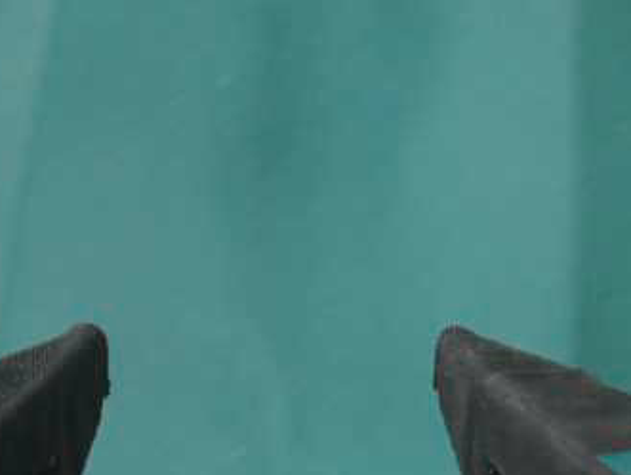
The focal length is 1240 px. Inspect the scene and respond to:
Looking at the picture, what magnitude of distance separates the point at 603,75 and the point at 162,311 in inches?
4.80

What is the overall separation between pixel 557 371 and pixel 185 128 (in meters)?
0.177

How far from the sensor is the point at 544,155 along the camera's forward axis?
296mm

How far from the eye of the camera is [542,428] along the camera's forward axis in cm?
11.3

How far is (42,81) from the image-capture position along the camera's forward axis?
29.5 centimetres

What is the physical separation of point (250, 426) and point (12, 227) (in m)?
0.071

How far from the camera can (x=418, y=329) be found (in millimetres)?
277

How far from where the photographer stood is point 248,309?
0.276 metres

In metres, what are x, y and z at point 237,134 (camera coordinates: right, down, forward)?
(-0.018, -0.024, 0.293)

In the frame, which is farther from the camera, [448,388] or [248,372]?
[248,372]

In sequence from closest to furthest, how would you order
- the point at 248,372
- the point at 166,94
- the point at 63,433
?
the point at 63,433 < the point at 248,372 < the point at 166,94

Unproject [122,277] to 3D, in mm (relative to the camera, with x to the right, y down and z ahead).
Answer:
(-43, 9, 277)

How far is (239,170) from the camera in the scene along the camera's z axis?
0.950ft

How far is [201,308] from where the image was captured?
276 millimetres

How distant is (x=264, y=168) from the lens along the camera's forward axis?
29.0 centimetres

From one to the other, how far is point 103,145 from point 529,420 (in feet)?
0.625

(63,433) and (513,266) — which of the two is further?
(513,266)

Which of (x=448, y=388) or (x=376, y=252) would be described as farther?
(x=376, y=252)

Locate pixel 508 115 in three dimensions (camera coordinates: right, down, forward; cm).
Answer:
(4.6, -2.9, 30.0)

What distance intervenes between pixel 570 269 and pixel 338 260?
53mm

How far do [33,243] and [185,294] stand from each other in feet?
0.120

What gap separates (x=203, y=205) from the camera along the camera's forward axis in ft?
0.937

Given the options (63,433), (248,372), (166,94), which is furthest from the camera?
(166,94)
